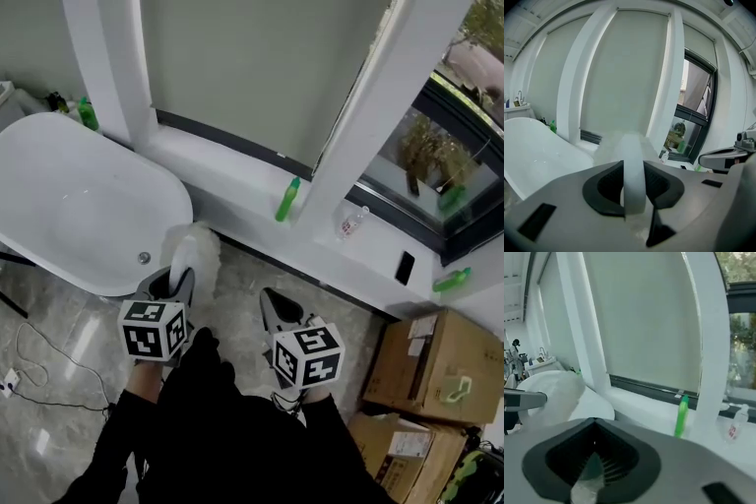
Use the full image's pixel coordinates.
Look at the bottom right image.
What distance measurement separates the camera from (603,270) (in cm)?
61.8

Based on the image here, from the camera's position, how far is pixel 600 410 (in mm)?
757

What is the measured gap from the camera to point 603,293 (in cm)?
72.3

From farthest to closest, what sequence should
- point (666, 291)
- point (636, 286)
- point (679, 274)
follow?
1. point (636, 286)
2. point (666, 291)
3. point (679, 274)

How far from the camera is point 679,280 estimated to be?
43.5cm

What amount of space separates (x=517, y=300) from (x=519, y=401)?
14.843 ft

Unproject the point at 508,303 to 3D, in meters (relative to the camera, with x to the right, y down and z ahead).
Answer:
(-3.784, -2.424, 1.817)

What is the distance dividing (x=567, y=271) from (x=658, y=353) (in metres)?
0.965

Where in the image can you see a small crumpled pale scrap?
(583, 493)

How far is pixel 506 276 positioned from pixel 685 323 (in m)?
3.255

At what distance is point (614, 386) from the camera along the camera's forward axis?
3.960 feet

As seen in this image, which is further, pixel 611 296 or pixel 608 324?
pixel 608 324

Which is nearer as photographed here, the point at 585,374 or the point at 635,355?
the point at 635,355

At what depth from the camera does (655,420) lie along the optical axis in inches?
29.25

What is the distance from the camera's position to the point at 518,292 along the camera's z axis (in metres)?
1.615

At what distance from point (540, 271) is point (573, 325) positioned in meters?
1.878

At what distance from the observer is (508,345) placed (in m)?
3.008

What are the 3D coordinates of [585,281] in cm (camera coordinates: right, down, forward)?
(-32.8, -84.5, 73.1)
